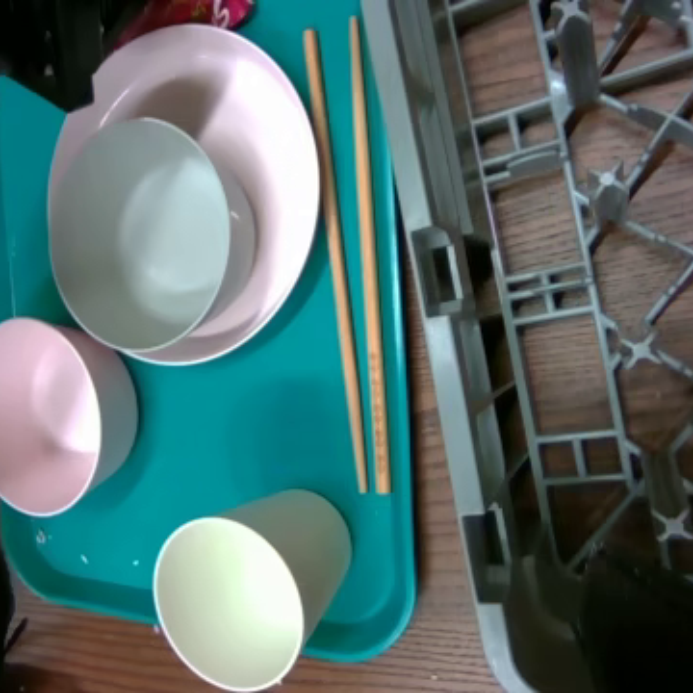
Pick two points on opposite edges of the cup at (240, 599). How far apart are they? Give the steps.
True size: about 9.1 cm
Endpoints: (161, 625), (346, 566)
Apparent size = sqrt((346 - 161)^2 + (625 - 566)^2) = 194 px
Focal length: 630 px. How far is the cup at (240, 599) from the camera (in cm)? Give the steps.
Distance from the camera = focal length * true size / apparent size = 630 * 9.1 / 194 = 29.6 cm
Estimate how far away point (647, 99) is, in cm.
25.7
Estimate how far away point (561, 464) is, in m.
0.274
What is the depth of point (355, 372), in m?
0.321
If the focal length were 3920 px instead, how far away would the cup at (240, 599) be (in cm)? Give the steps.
Distance from the camera = focal length * true size / apparent size = 3920 * 9.1 / 194 = 183.9 cm
